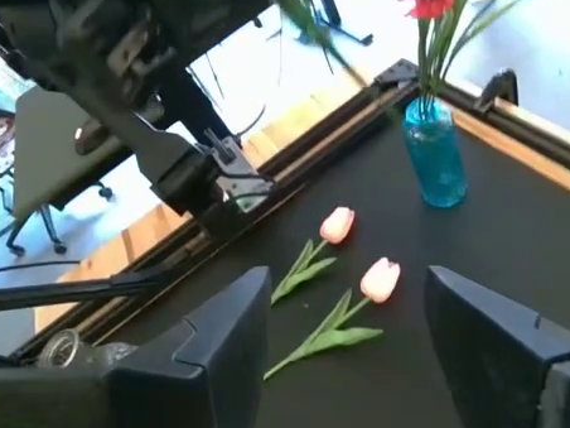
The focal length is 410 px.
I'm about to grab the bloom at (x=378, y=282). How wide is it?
approximately 0.033 m
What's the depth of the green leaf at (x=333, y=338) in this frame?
approximately 0.431 m
